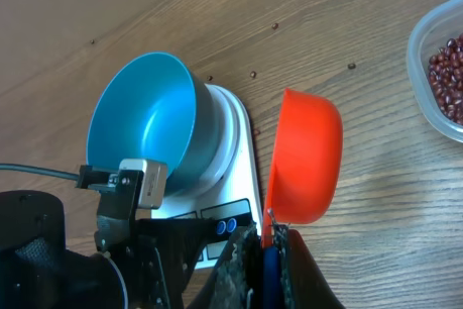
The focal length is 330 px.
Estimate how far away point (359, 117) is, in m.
0.34
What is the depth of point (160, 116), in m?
0.42
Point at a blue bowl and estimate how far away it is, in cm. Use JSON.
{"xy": [154, 123], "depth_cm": 42.2}
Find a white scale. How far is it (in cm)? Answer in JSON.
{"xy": [222, 198], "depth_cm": 36.7}
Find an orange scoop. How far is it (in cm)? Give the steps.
Position in the image: (307, 153)
Endpoints: (270, 167), (337, 178)
Size in the image = sqrt((337 - 270)**2 + (178 - 167)**2) = 68 px
True size ~ 2.7 cm
Distance = focal length * true size / size in the image = 330 * 2.7 / 68 = 13.1 cm
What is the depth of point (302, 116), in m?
0.13
